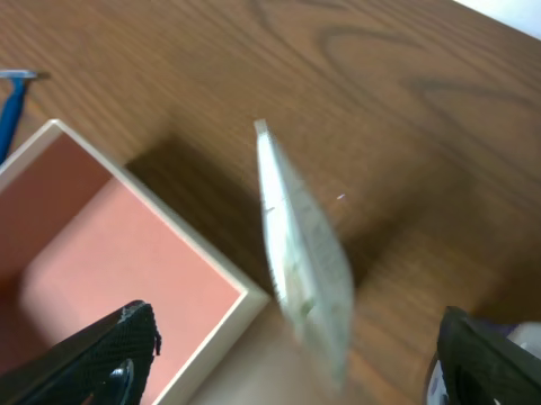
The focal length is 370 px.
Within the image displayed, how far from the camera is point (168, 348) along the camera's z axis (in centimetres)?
29.7

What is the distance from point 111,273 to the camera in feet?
1.06

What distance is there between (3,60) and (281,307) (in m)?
0.40

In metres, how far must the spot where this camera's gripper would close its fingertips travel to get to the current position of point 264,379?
0.21

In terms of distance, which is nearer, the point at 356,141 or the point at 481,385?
the point at 481,385

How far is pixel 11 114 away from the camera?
38.2 cm

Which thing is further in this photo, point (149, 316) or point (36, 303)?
point (36, 303)

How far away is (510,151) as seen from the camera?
0.984 feet

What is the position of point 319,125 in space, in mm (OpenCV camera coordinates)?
(46, -71, 334)

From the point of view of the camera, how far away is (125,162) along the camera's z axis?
355 millimetres

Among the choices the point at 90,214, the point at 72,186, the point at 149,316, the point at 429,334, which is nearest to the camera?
the point at 149,316

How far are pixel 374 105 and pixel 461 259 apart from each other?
0.15 m

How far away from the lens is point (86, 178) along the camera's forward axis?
1.054 feet

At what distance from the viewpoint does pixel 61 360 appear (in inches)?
2.63

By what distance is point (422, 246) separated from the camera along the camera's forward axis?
0.29 m

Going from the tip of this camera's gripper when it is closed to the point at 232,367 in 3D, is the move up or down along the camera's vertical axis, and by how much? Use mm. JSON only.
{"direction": "down", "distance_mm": 95}

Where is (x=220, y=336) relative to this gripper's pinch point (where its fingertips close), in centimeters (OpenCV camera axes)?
(-3.6, 4.9, 13.4)

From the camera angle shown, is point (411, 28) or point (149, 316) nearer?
point (149, 316)

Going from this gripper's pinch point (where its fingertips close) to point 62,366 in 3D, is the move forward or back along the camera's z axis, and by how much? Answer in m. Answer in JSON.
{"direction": "back", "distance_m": 0.030}

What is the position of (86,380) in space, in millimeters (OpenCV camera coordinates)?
(-34, 33, 69)

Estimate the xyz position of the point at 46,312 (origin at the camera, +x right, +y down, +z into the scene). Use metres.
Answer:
(-0.191, 0.094, 0.323)

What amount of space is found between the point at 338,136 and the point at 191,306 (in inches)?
7.64

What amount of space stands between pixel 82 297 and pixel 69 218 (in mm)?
72

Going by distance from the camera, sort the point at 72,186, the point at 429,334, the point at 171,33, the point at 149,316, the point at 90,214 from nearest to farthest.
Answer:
the point at 149,316 → the point at 429,334 → the point at 72,186 → the point at 90,214 → the point at 171,33

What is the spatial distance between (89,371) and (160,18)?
41.0 centimetres

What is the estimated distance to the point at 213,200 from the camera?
32.9 centimetres

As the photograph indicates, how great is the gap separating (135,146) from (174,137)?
38mm
